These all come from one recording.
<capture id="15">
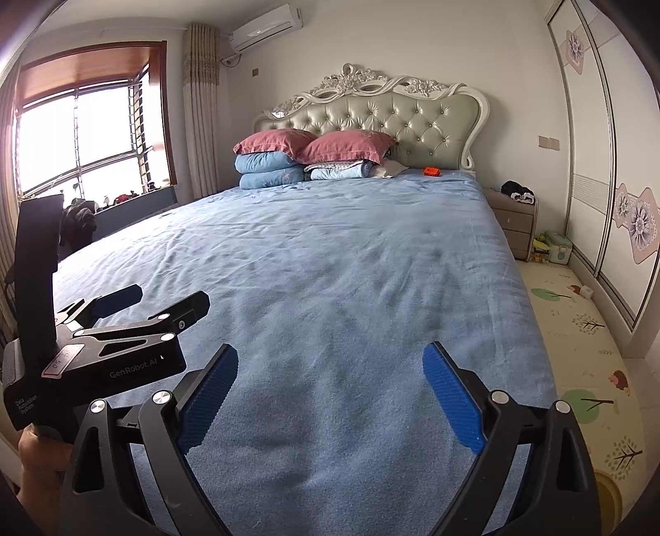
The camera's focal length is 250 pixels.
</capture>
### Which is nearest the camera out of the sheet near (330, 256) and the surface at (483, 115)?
The sheet near (330, 256)

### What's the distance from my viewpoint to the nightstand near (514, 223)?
1.31 metres

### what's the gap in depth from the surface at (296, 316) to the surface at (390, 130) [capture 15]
1.38 metres

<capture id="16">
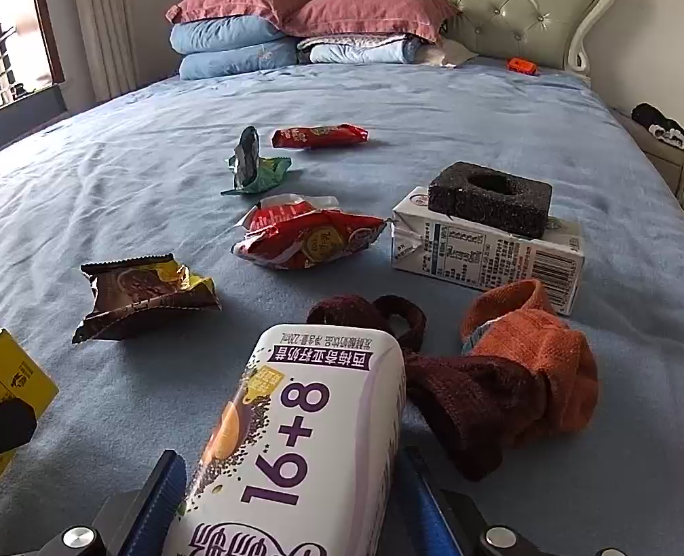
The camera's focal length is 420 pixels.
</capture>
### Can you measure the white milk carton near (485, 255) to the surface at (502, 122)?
0.48 metres

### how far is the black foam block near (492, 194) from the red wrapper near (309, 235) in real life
0.10 metres

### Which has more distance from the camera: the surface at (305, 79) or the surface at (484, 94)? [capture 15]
The surface at (305, 79)

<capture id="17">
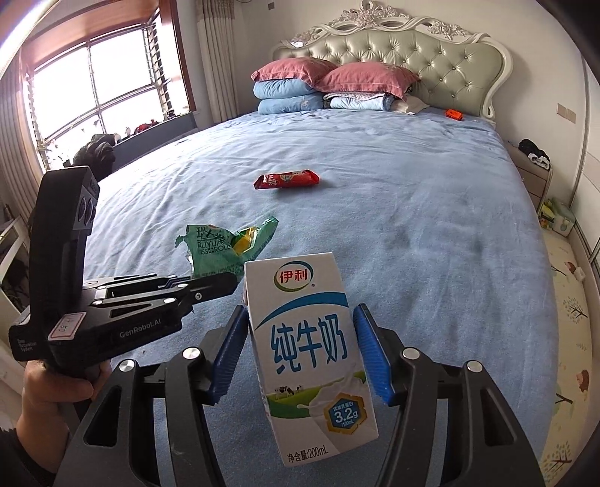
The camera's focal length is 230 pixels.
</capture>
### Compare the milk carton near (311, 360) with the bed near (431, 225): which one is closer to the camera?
The milk carton

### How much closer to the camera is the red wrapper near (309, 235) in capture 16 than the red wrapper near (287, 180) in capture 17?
0.16 metres

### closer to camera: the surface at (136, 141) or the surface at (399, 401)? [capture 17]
The surface at (399, 401)

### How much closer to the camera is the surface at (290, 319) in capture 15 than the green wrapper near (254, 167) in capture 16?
0.07 metres

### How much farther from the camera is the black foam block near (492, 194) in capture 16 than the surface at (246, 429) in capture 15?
0.07 metres

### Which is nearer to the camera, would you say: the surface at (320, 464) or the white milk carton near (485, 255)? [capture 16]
The surface at (320, 464)

